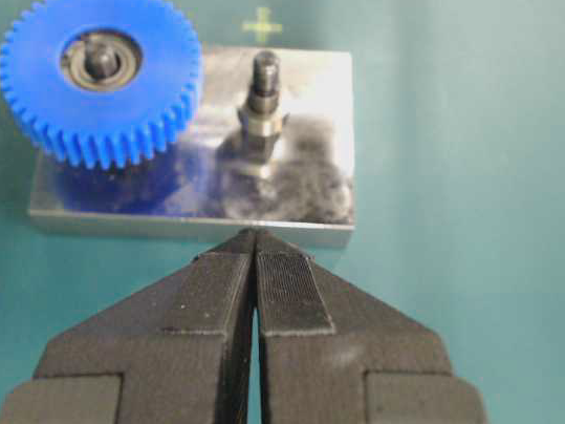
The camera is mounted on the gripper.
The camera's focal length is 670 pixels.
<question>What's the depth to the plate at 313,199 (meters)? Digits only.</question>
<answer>0.308</answer>
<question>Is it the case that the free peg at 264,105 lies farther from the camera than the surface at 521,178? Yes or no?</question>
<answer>No.</answer>
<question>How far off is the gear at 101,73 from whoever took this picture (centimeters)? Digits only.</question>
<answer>26.9</answer>
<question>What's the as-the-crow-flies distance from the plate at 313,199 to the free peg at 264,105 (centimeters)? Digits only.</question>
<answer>5.0</answer>
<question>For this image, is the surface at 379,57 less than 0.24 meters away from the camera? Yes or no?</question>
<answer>No.</answer>
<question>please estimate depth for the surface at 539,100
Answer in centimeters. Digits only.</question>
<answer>36.4</answer>
